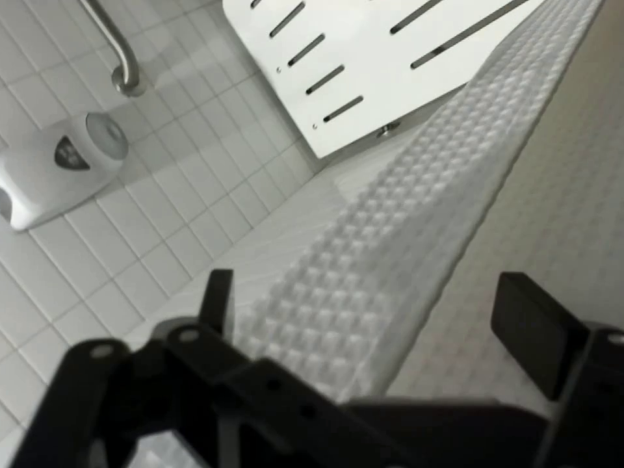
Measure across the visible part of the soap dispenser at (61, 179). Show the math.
Real span ≈ 14.5 cm
Endpoints: (37, 133), (75, 205)
Apparent span = √((75 - 37)² + (205 - 133)²) = 81 px
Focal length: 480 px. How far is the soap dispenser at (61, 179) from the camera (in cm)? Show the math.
Distance = focal length × real span / apparent span = 480 × 14.5 / 81 = 85.9 cm
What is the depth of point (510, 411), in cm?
9.2
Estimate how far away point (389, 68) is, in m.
1.120
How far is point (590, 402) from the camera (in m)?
0.086
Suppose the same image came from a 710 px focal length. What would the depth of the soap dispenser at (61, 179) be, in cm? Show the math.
Distance = focal length × real span / apparent span = 710 × 14.5 / 81 = 127.1 cm
